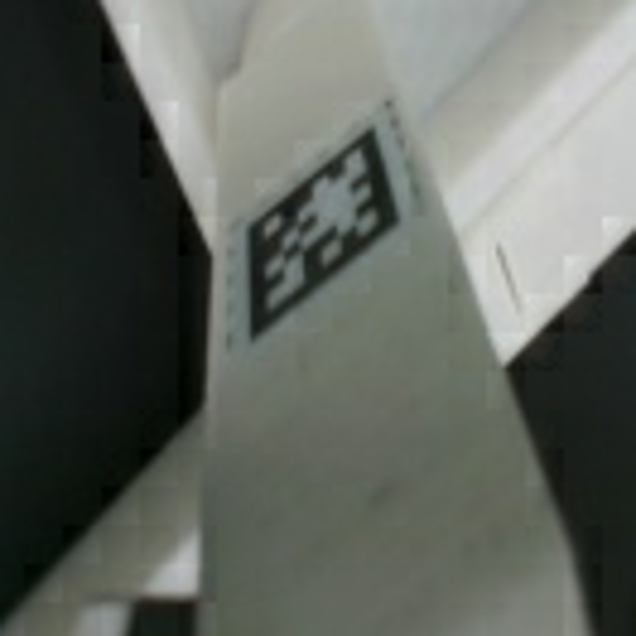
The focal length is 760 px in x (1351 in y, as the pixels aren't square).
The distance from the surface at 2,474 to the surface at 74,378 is 0.023 metres.
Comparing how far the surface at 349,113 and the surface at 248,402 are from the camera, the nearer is the surface at 248,402.
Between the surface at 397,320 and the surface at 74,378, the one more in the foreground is the surface at 397,320.
